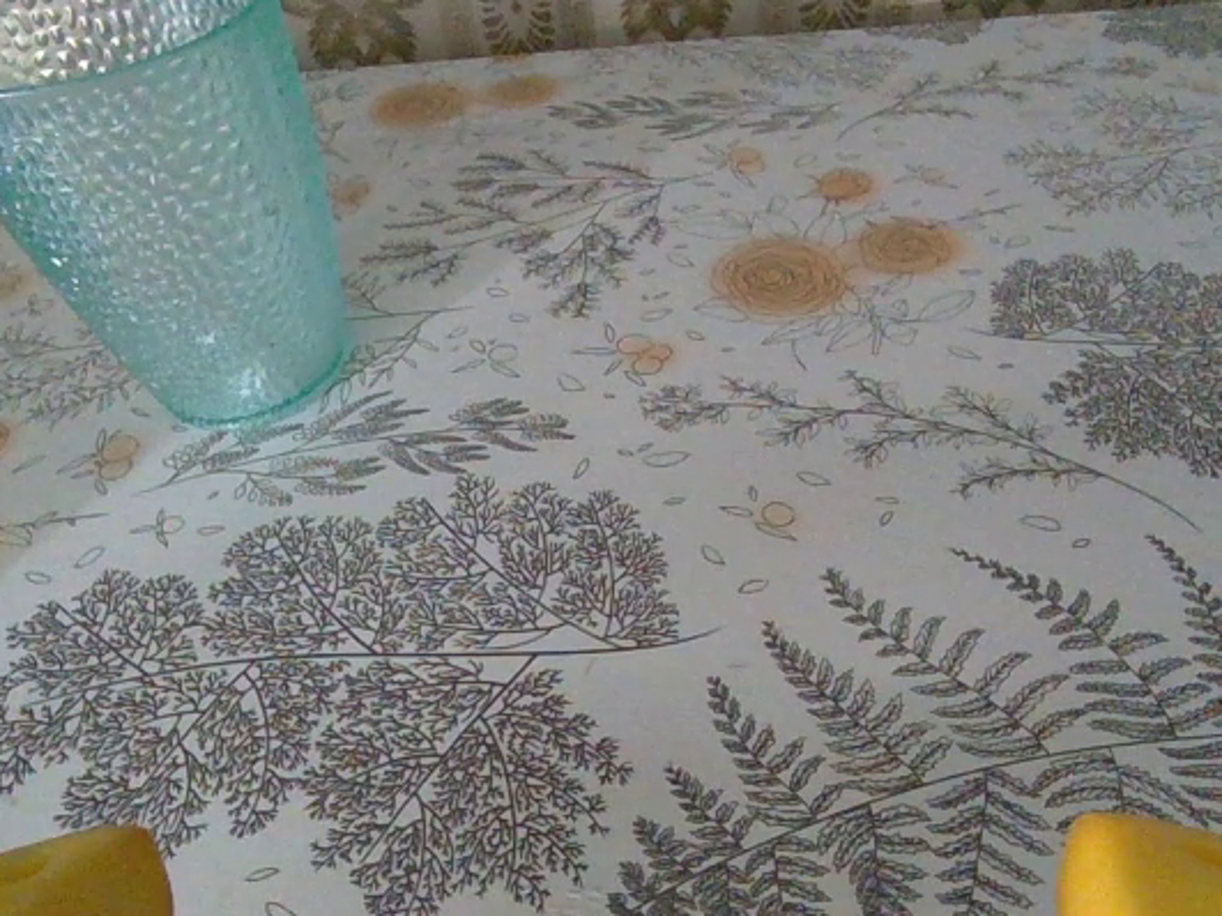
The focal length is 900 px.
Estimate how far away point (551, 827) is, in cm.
16.7
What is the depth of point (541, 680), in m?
0.188
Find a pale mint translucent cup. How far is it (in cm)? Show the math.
Pixel: (148, 182)
Opposite edges: (11, 229), (318, 141)
Size in pixels = sqrt((318 - 11)^2 + (229 - 141)^2) = 319 px
Physical size ≈ 6.8 cm
Depth = focal length * physical size / size in pixels = 900 * 6.8 / 319 = 19.2 cm
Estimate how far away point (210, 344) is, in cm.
21.4
